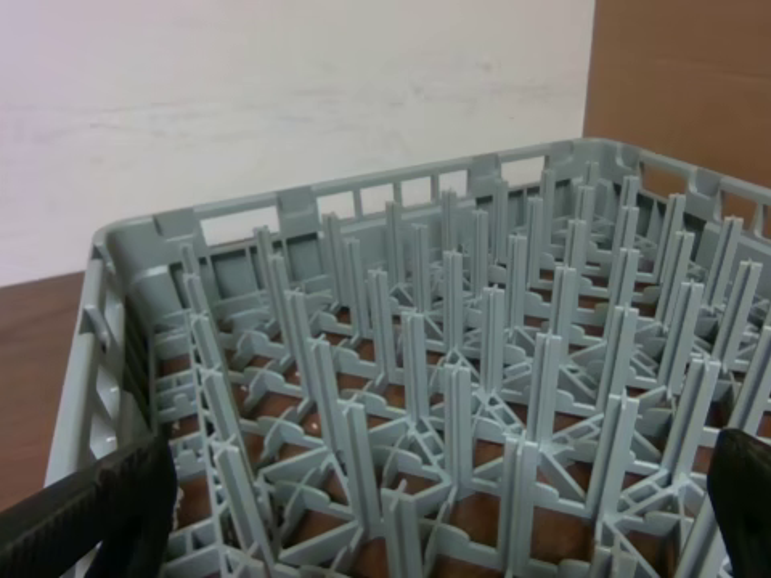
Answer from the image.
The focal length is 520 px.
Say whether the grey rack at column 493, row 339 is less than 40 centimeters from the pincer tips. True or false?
True
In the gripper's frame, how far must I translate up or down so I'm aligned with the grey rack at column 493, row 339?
Down 9.3 centimeters
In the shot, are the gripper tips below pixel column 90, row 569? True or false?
False
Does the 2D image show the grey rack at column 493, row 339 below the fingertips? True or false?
False
